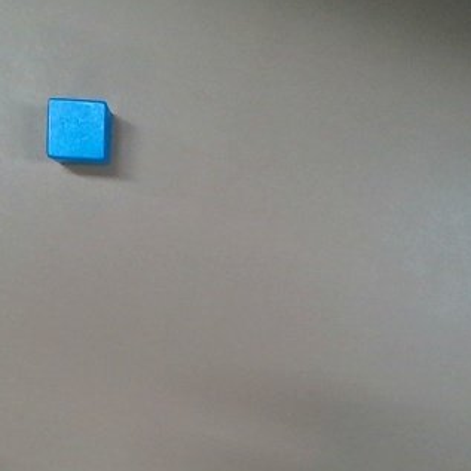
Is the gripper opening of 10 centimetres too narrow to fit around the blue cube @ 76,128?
nope
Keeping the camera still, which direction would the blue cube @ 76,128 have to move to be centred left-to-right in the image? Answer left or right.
right
